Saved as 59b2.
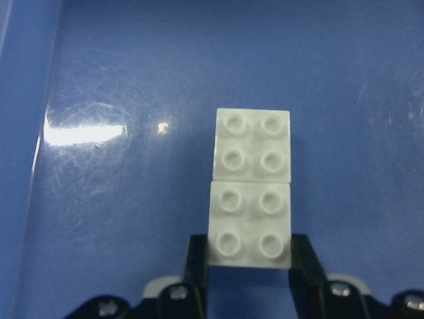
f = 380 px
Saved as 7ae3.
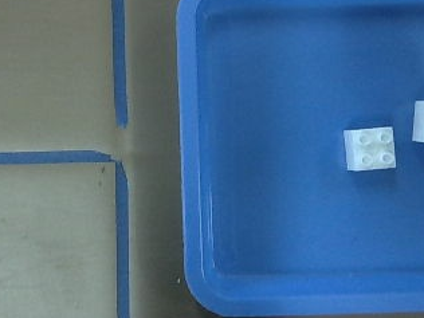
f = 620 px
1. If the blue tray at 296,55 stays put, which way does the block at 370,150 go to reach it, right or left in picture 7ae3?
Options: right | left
left
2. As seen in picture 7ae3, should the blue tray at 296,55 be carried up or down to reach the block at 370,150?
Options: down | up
down
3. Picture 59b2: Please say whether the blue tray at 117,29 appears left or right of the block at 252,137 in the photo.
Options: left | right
left
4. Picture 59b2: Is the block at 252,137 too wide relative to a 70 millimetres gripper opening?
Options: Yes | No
No
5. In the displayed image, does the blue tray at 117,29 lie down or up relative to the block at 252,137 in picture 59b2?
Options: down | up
up
